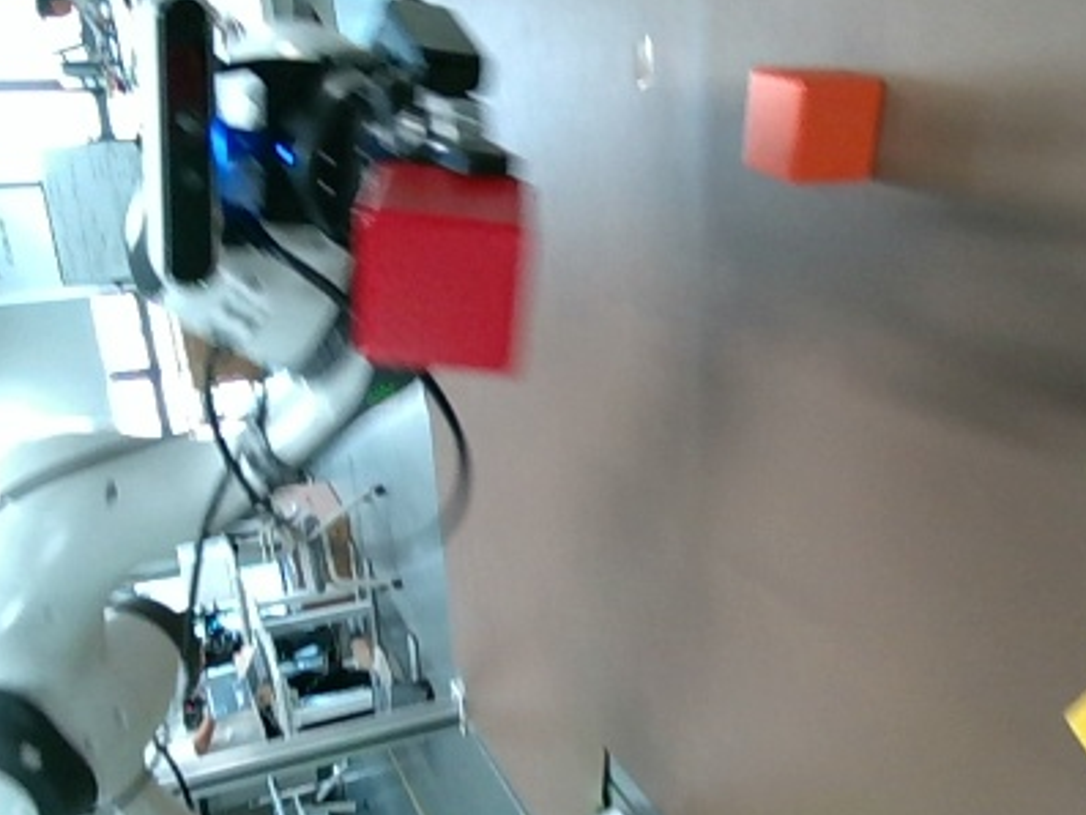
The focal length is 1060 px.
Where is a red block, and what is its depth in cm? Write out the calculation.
Position in the image: (439, 236)
Opposite edges: (440, 170), (440, 365)
Apparent span = 365 - 170 = 195 px
Real span: about 6.6 cm
Depth = focal length * real span / apparent span = 1060 * 6.6 / 195 = 35.9 cm
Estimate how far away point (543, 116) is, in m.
0.939
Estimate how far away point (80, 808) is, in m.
0.670
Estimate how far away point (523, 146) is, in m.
0.993
